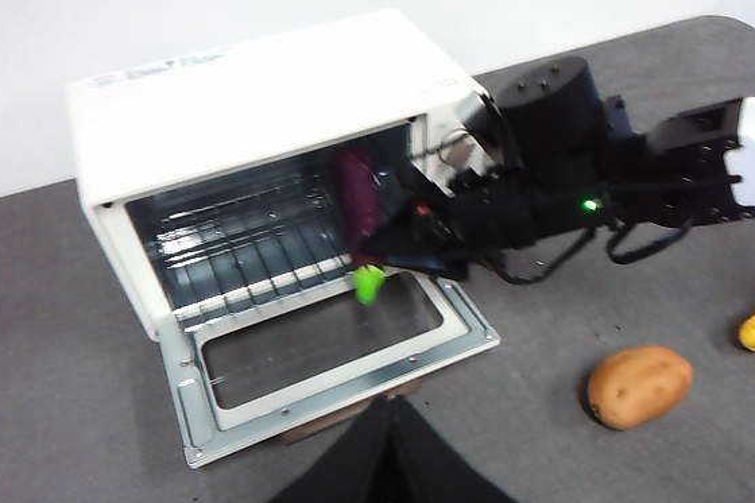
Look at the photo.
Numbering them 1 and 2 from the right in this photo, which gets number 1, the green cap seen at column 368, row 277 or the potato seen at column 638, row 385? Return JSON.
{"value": "the potato"}
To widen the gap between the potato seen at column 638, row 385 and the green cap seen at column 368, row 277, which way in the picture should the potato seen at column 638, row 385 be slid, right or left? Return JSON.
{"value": "right"}
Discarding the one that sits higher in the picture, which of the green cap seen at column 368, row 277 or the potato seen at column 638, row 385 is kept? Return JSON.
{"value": "the potato"}
